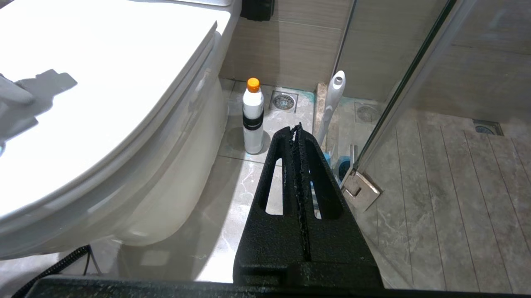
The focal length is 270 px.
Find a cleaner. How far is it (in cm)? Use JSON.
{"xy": [253, 117], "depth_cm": 74.1}
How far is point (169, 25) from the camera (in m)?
0.517
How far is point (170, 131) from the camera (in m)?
0.444
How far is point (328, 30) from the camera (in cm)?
84.5
